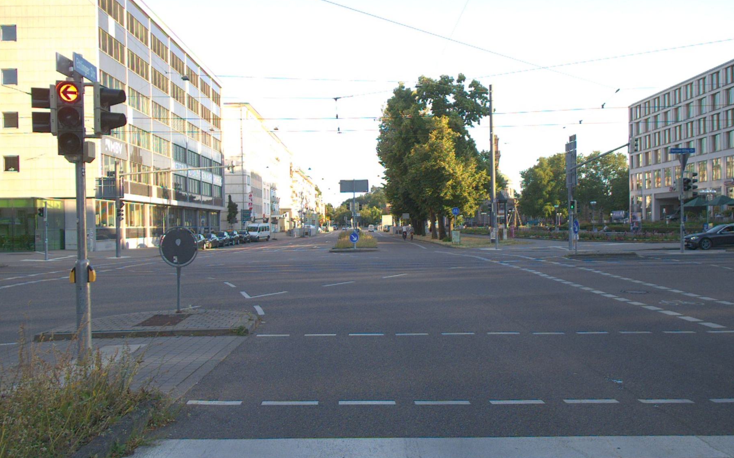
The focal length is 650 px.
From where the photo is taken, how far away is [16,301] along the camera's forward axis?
15.7 m

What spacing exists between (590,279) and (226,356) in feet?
41.6

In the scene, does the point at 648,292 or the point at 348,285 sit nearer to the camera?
the point at 648,292

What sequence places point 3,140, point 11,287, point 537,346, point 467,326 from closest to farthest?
point 537,346 < point 467,326 < point 11,287 < point 3,140

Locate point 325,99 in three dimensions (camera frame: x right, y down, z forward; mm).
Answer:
(-1338, -4035, 21304)

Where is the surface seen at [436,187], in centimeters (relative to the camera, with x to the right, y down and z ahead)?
(659, -379, 6202)

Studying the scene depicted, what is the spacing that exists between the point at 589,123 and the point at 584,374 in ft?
68.8

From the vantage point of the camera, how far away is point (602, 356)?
8124mm

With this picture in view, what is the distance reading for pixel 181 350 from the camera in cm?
859

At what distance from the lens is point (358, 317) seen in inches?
459

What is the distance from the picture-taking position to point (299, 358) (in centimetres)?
803

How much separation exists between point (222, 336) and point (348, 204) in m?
36.7

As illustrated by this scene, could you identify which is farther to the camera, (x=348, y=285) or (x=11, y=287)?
(x=11, y=287)

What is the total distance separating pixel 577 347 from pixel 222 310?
6.25 m

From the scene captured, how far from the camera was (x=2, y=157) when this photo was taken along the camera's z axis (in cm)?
5252

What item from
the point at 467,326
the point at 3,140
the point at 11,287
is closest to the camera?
the point at 467,326

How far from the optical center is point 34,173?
172 ft

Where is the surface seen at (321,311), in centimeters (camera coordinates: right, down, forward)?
(-87, 149, 1247)

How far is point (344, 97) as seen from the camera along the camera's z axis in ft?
69.2

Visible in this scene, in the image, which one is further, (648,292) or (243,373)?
(648,292)

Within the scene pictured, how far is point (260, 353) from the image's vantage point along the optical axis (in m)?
8.36

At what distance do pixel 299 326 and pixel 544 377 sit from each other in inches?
185

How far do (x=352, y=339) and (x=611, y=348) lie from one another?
3.53 metres
